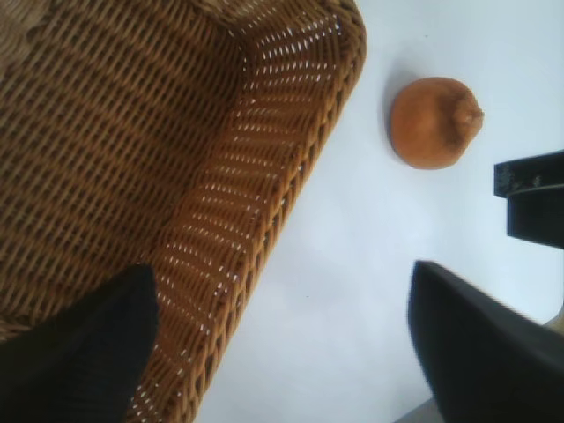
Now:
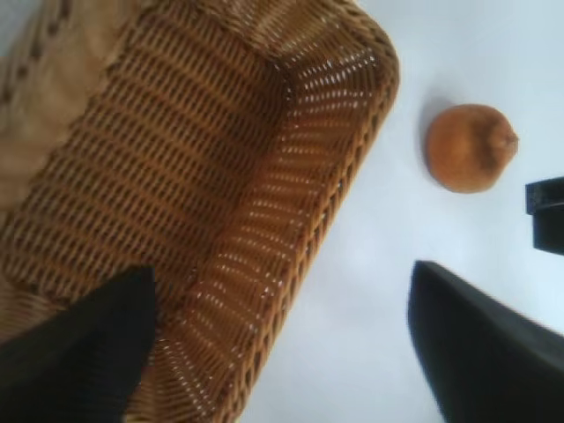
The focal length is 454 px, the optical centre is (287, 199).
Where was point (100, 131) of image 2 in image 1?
[21, 106]
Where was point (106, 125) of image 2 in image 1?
[27, 99]
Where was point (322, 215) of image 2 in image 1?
[282, 201]
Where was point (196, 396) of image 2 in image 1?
[140, 407]
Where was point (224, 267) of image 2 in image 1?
[172, 259]
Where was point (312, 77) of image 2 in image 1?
[271, 45]
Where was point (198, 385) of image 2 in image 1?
[143, 394]
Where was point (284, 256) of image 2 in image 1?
[239, 247]
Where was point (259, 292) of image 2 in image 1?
[211, 288]
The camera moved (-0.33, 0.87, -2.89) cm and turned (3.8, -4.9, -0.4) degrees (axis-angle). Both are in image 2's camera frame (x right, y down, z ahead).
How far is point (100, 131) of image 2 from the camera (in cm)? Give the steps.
Match in image 1: (21, 106)
Lens distortion: small
Without the rotation = (21, 106) rotated by (-3.8, 4.9, 0.4) degrees = (74, 139)
Disparity in x = 74 - 100 = -26 px
Pixels from centre = 74 - 287 = -213 px
Depth = (focal length * move right - pixels from centre * move ahead) / disparity = (454 * (-0.33) - (-213) * (-2.89)) / (-26) = (-149.82 - 615.57) / (-26) = -765.39 / (-26) = 29.4 cm
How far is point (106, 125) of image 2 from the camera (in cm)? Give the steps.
Match in image 1: (27, 99)
Lens distortion: small
Without the rotation = (27, 99) rotated by (-3.8, 4.9, 0.4) degrees = (80, 132)
Disparity in x = 80 - 106 = -26 px
Pixels from centre = 80 - 287 = -207 px
Depth = (focal length * move right - pixels from centre * move ahead) / disparity = (454 * (-0.33) - (-207) * (-2.89)) / (-26) = (-149.82 - 598.23) / (-26) = -748.05 / (-26) = 28.8 cm
